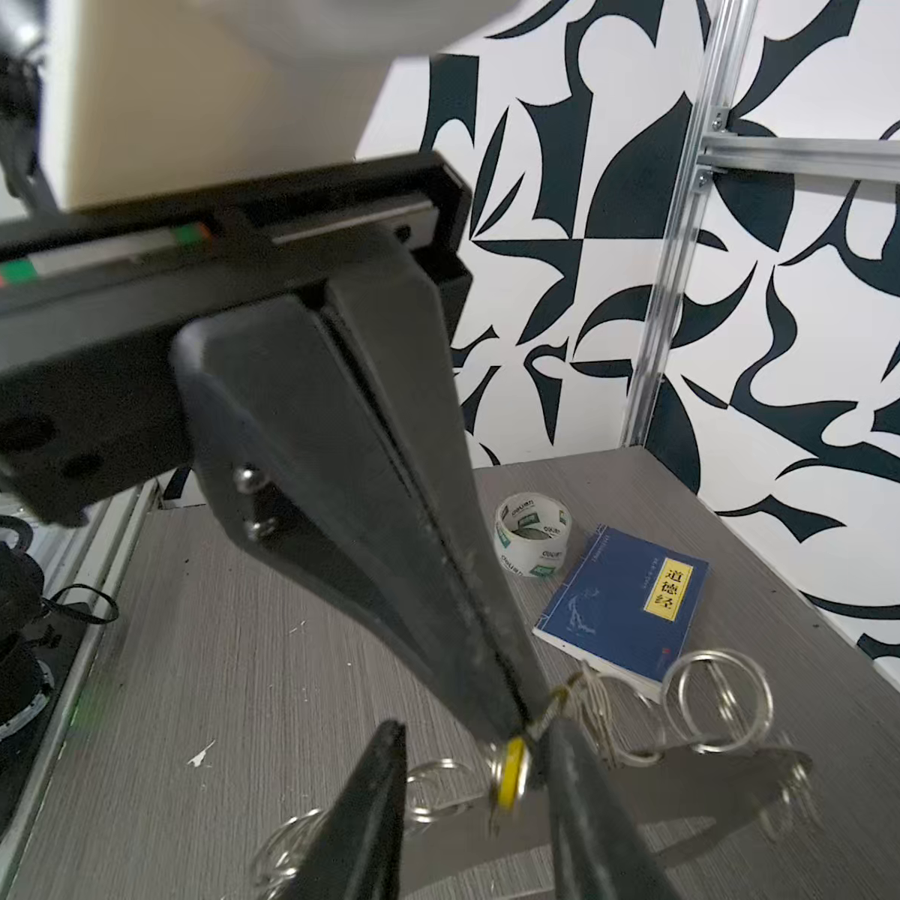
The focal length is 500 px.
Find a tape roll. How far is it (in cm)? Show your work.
Pixel: (544, 554)
Edge pixels: (522, 575), (538, 493)
Apparent size = √((538 - 522)² + (575 - 493)²) = 84 px
Physical size ≈ 10.1 cm
Distance from the camera = focal length · physical size / apparent size = 500 · 10.1 / 84 = 60.1 cm
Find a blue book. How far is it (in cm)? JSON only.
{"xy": [614, 620], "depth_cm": 50.0}
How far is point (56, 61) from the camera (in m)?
0.062
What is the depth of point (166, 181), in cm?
8.4
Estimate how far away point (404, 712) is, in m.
0.423
